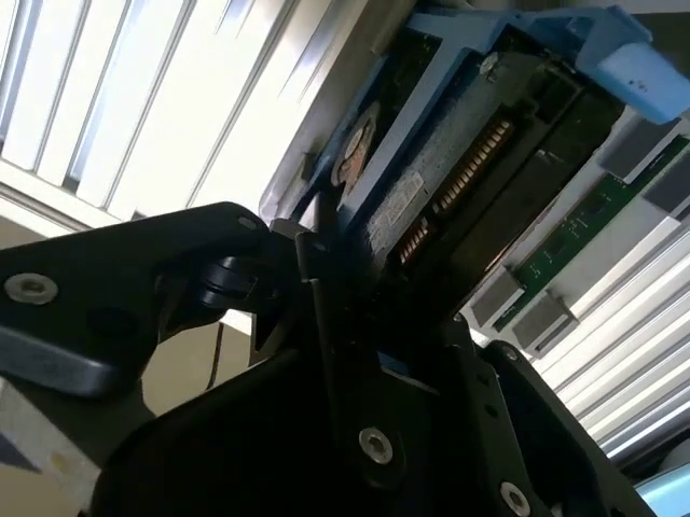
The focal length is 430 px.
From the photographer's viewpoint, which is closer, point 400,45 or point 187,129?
point 400,45

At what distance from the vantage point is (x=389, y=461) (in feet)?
0.21

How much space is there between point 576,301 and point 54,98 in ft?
1.05

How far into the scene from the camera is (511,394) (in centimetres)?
11.0

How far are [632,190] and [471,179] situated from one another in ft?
0.52

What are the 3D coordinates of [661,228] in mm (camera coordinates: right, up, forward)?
(189, 16, 251)

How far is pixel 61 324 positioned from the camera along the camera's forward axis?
0.210 feet

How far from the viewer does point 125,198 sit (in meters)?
0.25

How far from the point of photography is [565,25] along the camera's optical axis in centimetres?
8.9

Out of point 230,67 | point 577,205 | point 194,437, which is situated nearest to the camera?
point 194,437

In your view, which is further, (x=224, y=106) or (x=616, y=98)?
(x=224, y=106)

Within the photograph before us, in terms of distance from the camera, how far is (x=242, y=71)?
0.690ft

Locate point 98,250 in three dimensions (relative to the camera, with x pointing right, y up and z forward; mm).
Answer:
(-46, 1, 80)

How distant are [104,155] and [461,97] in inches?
8.11

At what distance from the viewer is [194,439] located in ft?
0.20

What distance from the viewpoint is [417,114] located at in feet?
0.40

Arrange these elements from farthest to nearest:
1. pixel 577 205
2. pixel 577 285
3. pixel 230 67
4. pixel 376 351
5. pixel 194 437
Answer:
pixel 577 285, pixel 577 205, pixel 230 67, pixel 376 351, pixel 194 437

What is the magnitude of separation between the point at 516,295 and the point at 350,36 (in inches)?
6.37

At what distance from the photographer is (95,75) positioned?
213mm

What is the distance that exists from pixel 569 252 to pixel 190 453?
0.22 m

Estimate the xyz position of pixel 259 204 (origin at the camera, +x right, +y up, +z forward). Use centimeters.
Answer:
(-4.7, 3.0, 24.2)

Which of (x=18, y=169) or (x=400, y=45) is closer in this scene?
(x=400, y=45)

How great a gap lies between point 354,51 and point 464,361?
15.8 cm
